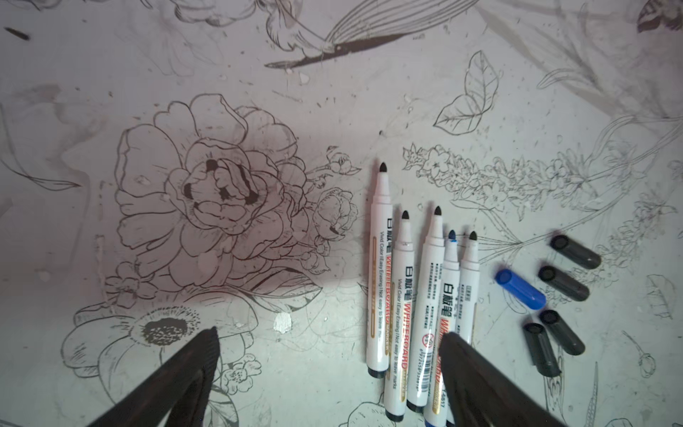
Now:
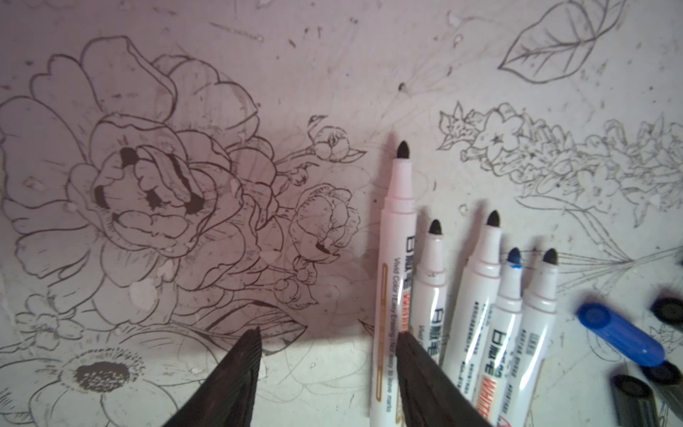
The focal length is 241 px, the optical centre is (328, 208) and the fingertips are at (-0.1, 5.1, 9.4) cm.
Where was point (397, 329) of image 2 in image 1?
[384, 280]
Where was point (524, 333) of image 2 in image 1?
[463, 286]
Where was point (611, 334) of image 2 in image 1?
[512, 285]
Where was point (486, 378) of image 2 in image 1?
[442, 319]
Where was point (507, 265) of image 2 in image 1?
[448, 240]
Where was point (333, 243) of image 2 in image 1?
[340, 227]
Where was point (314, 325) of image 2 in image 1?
[327, 287]
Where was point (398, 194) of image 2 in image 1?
[381, 192]
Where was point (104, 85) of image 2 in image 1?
[202, 121]
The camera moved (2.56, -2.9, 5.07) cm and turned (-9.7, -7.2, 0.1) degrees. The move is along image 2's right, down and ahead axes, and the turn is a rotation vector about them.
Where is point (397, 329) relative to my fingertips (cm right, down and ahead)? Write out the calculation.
Match in image 1: (384, 280)
Lens distortion: small
Without the rotation = (384, 280) rotated by (9.7, 7.2, -0.1) degrees = (415, 239)
Disparity in y = 239 - 329 = -90 px
Pixels from centre = 239 - 208 = 31 px
Depth = (focal length · move down - pixels from centre · move ahead) / disparity = (241 · (-2.9) - 31 · 5.07) / (-90) = (-698.9 - 157.17) / (-90) = -856.07 / (-90) = 9.5 cm
Right of the camera ≈ 2.8 cm
Down from the camera ≈ 4.5 cm
From the fingertips = (right, down, depth) - fingertips = (2.8, 4.5, 9.5) - (-0.1, 5.1, 9.4) = (2.9, -0.6, 0.1) cm
Between the fingers? maybe
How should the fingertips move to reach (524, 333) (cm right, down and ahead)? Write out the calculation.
Match in image 1: (463, 286)
Lens distortion: small
Without the rotation = (463, 286) rotated by (9.7, 7.2, -0.1) degrees = (499, 247)
Disparity in y = 247 - 333 = -86 px
Pixels from centre = 247 - 208 = 39 px
Depth = (focal length · move down - pixels from centre · move ahead) / disparity = (241 · (-2.9) - 39 · 5.07) / (-86) = (-698.9 - 197.73) / (-86) = -896.63 / (-86) = 10.4 cm
Right of the camera ≈ 8.5 cm
Down from the camera ≈ 5.1 cm
From the fingertips = (right, down, depth) - fingertips = (8.5, 5.1, 10.4) - (-0.1, 5.1, 9.4) = (8.6, 0.0, 1.0) cm
Between the fingers? no
